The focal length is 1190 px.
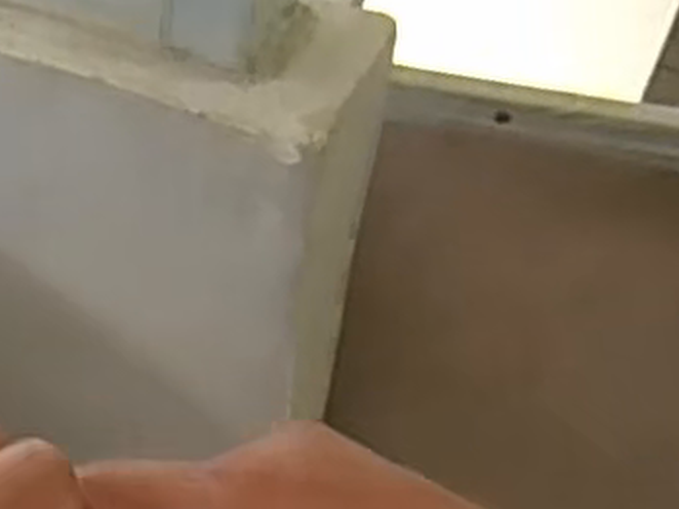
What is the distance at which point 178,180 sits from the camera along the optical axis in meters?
0.645

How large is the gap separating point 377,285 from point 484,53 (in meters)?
0.681

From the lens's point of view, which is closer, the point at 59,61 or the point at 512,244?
the point at 59,61

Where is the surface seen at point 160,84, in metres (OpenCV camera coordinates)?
(-0.091, -0.088, 0.609)

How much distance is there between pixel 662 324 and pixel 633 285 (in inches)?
1.51

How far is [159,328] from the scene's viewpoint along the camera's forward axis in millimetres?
770

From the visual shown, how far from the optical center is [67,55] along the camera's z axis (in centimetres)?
61.4

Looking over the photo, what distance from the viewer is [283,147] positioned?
59.0cm

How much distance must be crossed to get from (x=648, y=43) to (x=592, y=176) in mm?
712

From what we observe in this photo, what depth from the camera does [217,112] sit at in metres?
0.598

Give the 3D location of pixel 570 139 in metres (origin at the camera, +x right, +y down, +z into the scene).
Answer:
(0.139, -0.073, 0.798)

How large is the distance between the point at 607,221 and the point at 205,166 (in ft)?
1.084

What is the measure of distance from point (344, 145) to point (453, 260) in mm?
293

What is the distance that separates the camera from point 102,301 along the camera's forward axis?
76.5cm

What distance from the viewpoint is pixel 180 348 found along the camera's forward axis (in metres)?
0.777

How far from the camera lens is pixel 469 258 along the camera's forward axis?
35.44 inches

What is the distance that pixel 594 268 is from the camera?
880 millimetres

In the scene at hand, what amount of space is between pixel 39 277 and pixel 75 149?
151 mm

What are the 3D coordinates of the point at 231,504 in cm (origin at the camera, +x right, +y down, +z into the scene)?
(-2.5, 5.7, 27.4)
